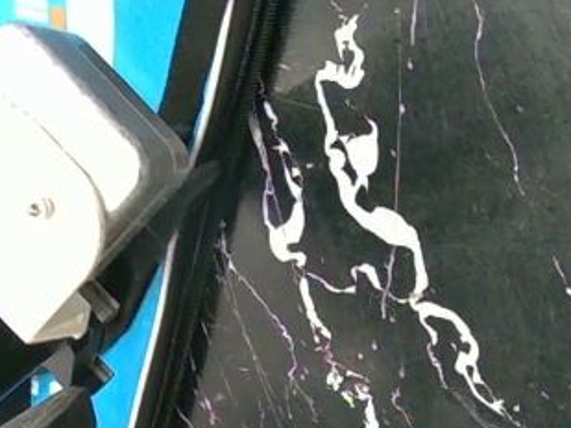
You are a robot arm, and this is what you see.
Seen from the camera, of the point at (414, 417) and the point at (150, 122) the further one is the point at (414, 417).
Seen from the camera, of the point at (292, 213) and the point at (8, 279) the further one is the point at (292, 213).
The Euclidean distance from the point at (390, 261) to the point at (292, 213) measures 0.044m.
From the lens, the point at (340, 154) is about 0.290m away.
The point at (361, 50) appears at a camera distance of 0.277m.
In this image, the depth of the point at (390, 261) is roughly 0.288m.
The point at (150, 122) and the point at (8, 279) sit about 0.042m from each other.
The point at (340, 154) and the point at (414, 417) are 0.102m apart.
